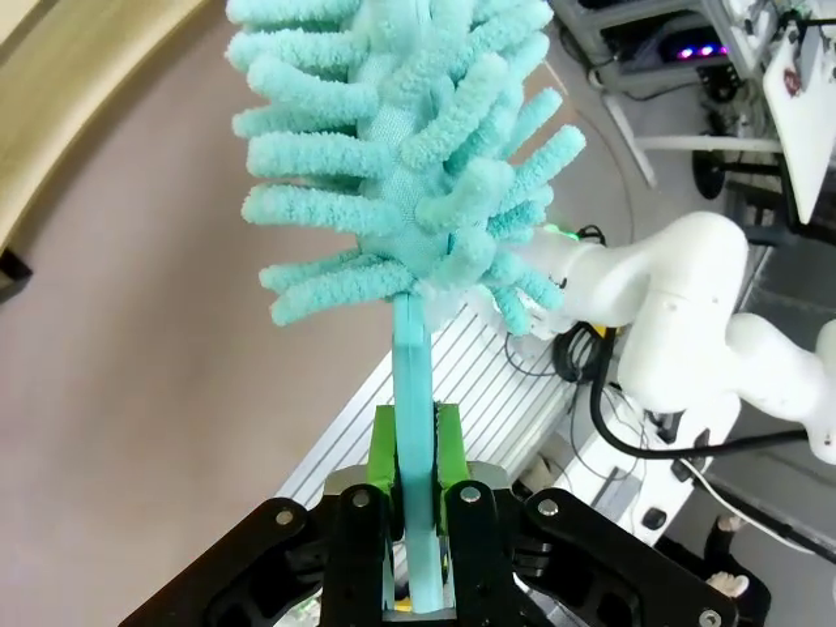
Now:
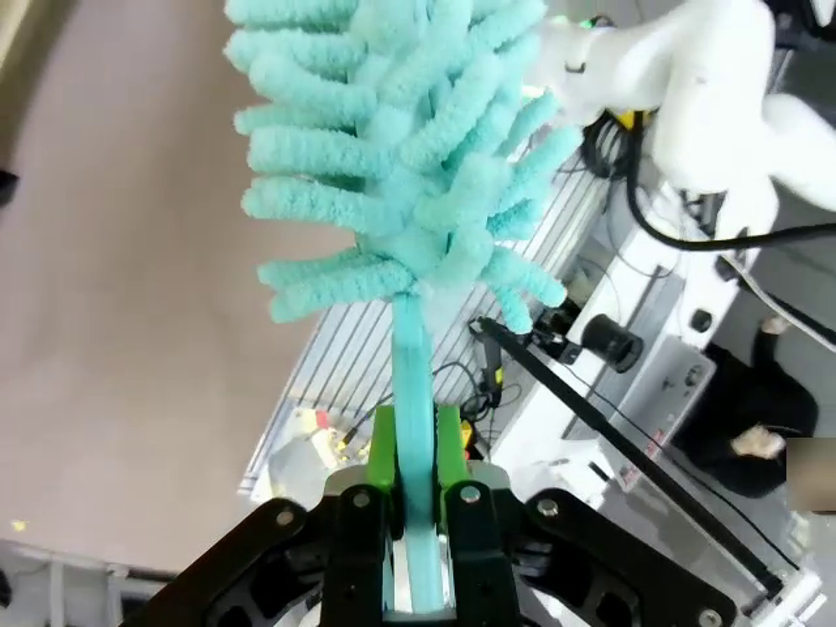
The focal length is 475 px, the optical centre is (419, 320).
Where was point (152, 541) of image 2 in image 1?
out of view
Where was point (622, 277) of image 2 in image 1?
[579, 477]
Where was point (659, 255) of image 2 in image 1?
[616, 459]
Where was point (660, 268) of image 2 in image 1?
[617, 470]
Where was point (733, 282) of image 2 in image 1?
[689, 482]
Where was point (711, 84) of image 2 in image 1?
[682, 308]
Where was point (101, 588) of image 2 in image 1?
out of view
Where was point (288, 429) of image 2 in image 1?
hidden
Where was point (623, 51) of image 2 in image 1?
[604, 272]
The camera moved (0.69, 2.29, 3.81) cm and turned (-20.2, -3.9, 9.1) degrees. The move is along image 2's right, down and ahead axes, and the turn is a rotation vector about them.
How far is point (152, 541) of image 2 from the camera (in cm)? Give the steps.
Same point in image 1: out of view, so can't triangulate
Depth by eye ~ 61.9 cm
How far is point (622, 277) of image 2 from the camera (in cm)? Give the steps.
Same point in image 1: (579, 477)
Lens distortion: too large to triangulate
Depth by eye ~ 86.2 cm
